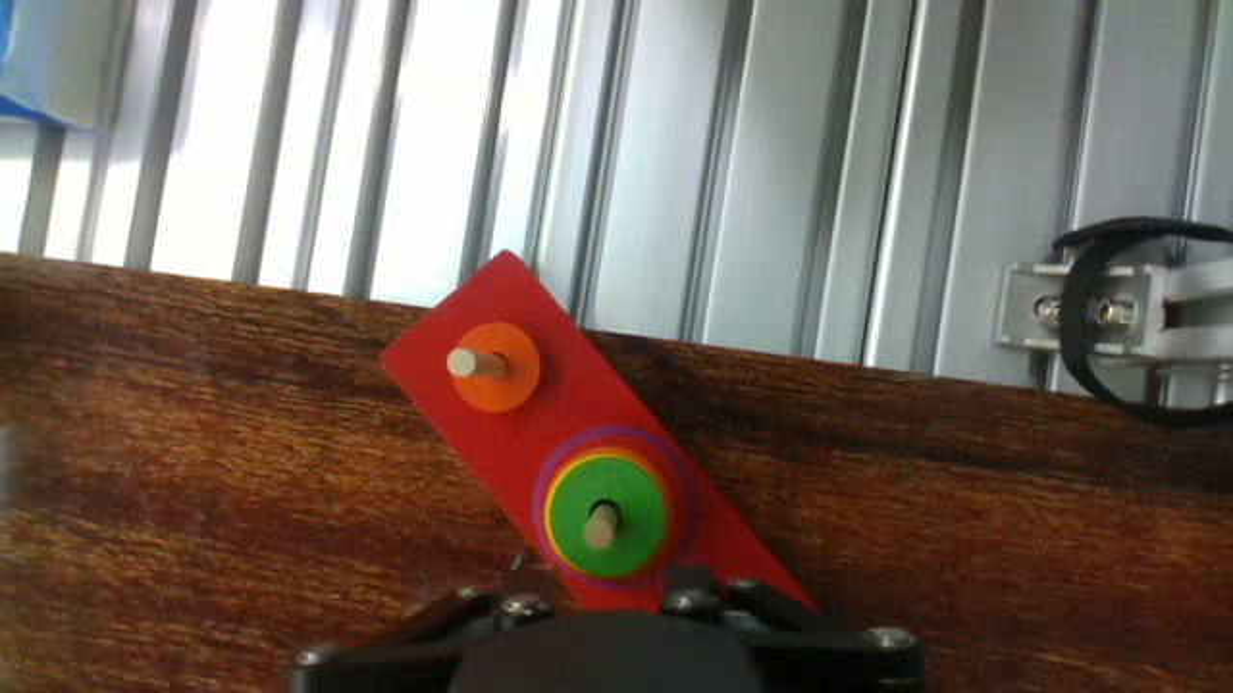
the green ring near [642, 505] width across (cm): 3.5
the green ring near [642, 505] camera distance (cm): 25.8
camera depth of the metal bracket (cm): 26.3
